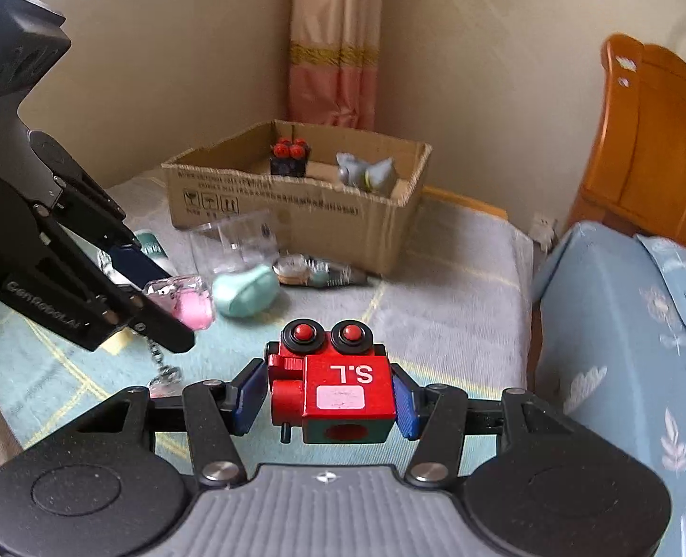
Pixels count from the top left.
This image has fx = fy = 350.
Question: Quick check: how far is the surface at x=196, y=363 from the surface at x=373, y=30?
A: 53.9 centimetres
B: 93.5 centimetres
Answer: B

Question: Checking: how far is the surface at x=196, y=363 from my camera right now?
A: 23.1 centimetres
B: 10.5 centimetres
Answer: A

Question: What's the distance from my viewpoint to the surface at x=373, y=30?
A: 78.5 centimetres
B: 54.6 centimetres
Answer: A

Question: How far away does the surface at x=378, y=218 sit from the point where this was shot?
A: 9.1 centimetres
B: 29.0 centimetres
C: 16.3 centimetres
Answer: B

